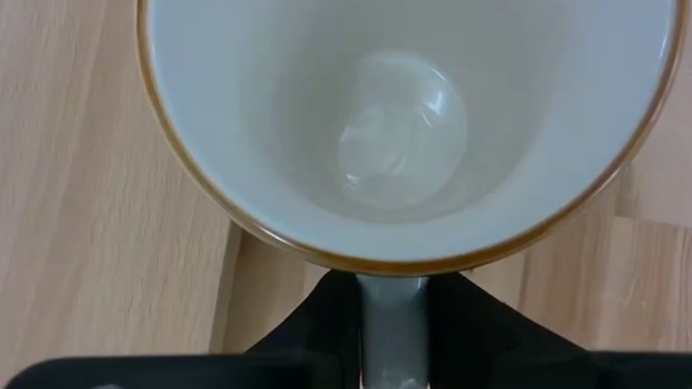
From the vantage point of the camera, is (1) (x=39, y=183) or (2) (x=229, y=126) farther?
(1) (x=39, y=183)

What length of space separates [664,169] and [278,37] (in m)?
0.176

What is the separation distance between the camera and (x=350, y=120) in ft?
0.420

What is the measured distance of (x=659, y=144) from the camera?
0.179 meters

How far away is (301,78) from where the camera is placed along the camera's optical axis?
11.6cm

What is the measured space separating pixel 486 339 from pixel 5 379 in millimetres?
197

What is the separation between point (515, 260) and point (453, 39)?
0.362 feet

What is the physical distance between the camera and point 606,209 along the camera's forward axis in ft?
0.589

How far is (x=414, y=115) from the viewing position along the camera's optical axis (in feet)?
0.418

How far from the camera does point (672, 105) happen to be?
179 mm

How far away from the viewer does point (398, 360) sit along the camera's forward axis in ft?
0.288

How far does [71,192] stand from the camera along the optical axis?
0.543ft

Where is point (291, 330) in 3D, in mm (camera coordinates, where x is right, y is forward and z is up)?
(-9, 67, -22)

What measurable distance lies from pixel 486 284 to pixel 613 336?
5.8 centimetres

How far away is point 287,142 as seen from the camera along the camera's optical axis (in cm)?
11.3

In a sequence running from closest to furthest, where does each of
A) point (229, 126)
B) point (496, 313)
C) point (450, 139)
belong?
point (496, 313) < point (229, 126) < point (450, 139)

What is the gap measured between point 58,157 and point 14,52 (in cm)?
5.1

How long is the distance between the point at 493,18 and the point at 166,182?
12.7 centimetres

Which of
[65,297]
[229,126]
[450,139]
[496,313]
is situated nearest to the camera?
[496,313]

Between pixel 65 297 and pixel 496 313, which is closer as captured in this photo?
pixel 496 313

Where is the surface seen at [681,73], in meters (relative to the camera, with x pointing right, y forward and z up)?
(0.149, 0.179, 0.053)

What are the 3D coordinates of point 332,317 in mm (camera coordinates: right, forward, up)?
(-2, 70, -21)
